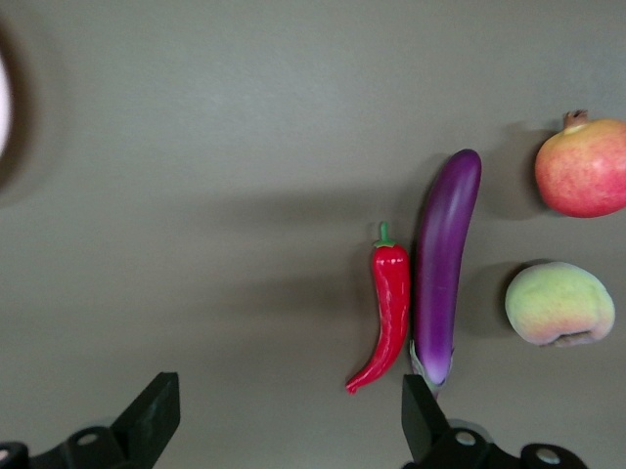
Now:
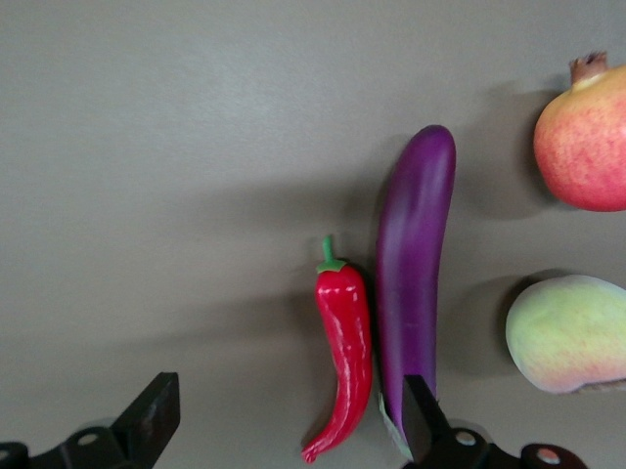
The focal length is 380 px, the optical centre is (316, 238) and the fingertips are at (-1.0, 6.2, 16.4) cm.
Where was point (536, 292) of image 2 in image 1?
[529, 272]
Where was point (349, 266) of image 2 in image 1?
[399, 244]
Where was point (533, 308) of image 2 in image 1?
[527, 282]
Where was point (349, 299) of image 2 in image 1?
[398, 268]
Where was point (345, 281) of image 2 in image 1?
[396, 255]
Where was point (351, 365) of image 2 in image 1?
[393, 317]
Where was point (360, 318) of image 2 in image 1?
[404, 282]
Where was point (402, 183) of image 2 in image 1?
[442, 188]
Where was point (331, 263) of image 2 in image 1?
[386, 241]
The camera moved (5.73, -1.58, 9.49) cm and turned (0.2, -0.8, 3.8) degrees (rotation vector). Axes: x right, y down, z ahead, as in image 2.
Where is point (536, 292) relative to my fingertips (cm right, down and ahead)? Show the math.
In image 1: (529, 272)
Lens distortion: small
Corrected for the turn = (529, 272) rotated by (-0.2, 0.8, -3.8) degrees = (538, 259)
Disparity in y = 259 - 292 = -33 px
Pixels from centre = 259 - 238 = 21 px
Depth = (focal length · move down - pixels from centre · move ahead) / disparity = (380 · (-1.58) - 21 · 9.49) / (-33) = (-600.4 - 199.29) / (-33) = -799.69 / (-33) = 24.2 cm
Right of the camera ≈ 14.2 cm
Down from the camera ≈ 3.5 cm
From the fingertips = (right, down, depth) - fingertips = (14.2, 3.5, 24.2) - (-1.0, 6.2, 16.4) = (15.2, -2.7, 7.8) cm
Between the fingers? no
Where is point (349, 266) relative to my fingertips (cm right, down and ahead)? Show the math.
In image 1: (399, 244)
Lens distortion: small
Corrected for the turn = (399, 244) rotated by (-0.2, 0.8, -3.8) degrees = (405, 240)
Disparity in x = 405 - 349 = 56 px
Pixels from centre = 405 - 316 = 89 px
Depth = (focal length · move right - pixels from centre · move ahead) / disparity = (380 · 5.73 - 89 · 9.49) / 56 = (2177.4 - 844.61) / 56 = 1332.79 / 56 = 23.8 cm
Right of the camera = (x - centre x) · depth / focal length = (349 - 316) · 23.8 / 380 = 2.1 cm
Down from the camera = (y - centre y) · depth / focal length = (266 - 238) · 23.8 / 380 = 1.8 cm
From the fingertips = (right, down, depth) - fingertips = (2.1, 1.8, 23.8) - (-1.0, 6.2, 16.4) = (3.1, -4.4, 7.4) cm
Between the fingers? no
